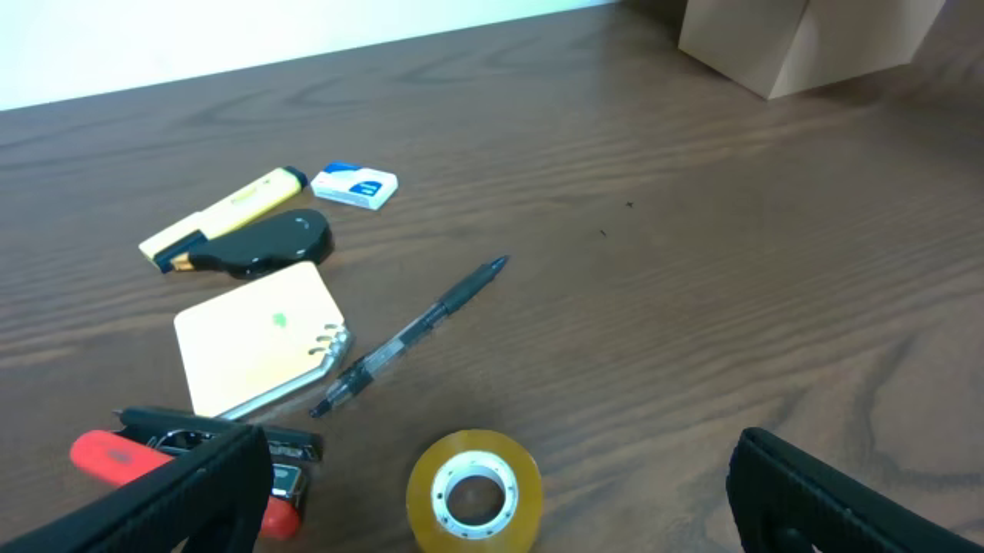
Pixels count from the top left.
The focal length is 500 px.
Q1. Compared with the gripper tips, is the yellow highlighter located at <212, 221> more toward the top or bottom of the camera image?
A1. Top.

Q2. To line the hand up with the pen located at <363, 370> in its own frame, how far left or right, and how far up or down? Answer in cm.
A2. Left by 6.8cm / down by 8.4cm.

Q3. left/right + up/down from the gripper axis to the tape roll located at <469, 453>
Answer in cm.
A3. Left by 1.1cm / down by 9.0cm.

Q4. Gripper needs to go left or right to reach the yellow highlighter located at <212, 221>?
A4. Left.

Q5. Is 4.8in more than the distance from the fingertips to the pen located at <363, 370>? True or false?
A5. False.

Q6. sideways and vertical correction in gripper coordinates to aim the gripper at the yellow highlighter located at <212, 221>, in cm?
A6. Left by 18.9cm / down by 4.0cm.

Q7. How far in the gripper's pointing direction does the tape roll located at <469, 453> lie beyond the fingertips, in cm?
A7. 8.8cm.

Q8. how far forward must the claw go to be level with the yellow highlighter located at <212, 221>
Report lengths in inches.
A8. 9.5in.

